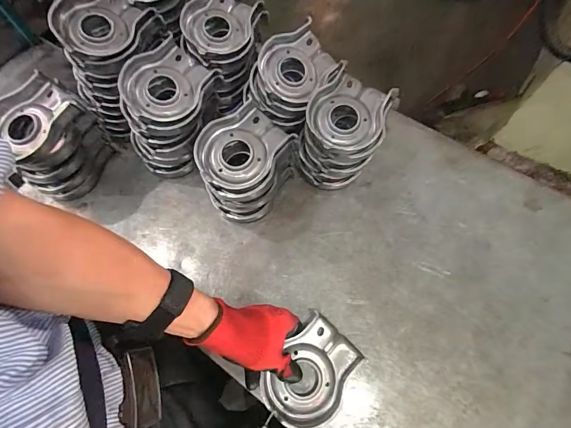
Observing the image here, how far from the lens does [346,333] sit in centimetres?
44.1

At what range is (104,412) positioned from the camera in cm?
27.1

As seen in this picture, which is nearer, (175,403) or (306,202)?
(175,403)

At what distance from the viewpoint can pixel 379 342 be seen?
435 mm

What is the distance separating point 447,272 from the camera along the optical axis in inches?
18.69

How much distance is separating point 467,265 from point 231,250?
350 millimetres

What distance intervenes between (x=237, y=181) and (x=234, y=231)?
102mm

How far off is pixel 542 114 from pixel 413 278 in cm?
30.6

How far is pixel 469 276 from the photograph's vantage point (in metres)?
0.476

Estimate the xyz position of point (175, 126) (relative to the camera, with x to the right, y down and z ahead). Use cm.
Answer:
(-15.0, -12.0, 45.0)

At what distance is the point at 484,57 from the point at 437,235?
1279 mm

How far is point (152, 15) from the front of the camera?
1.551ft

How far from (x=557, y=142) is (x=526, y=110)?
0.080 m

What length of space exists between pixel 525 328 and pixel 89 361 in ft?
1.679

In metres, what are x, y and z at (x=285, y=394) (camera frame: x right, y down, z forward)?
(0.000, 0.221, 0.402)

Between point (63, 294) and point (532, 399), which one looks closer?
point (63, 294)

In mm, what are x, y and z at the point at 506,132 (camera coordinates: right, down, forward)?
(365, -135, 543)

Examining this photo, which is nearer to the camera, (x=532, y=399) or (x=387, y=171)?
(x=532, y=399)

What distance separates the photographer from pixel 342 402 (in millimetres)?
410

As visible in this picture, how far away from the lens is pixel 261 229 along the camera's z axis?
0.508 m

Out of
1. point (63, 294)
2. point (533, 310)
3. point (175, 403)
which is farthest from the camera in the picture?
point (533, 310)

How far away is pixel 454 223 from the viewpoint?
20.02 inches

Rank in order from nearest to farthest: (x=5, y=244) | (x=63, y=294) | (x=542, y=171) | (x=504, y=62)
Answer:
(x=5, y=244)
(x=63, y=294)
(x=542, y=171)
(x=504, y=62)
